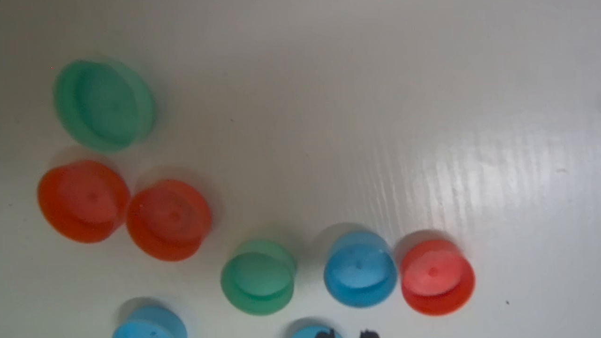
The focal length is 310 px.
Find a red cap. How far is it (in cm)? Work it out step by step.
Position in the image: (83, 193)
Edge pixels: (53, 226), (114, 171)
Size in pixels = sqrt((114 - 53)^2 + (226 - 171)^2) = 82 px
True size: about 2.8 cm
Depth = focal length * true size / size in pixels = 310 * 2.8 / 82 = 10.6 cm
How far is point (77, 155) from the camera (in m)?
0.11
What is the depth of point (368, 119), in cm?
10.2
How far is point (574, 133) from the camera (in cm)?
10.2
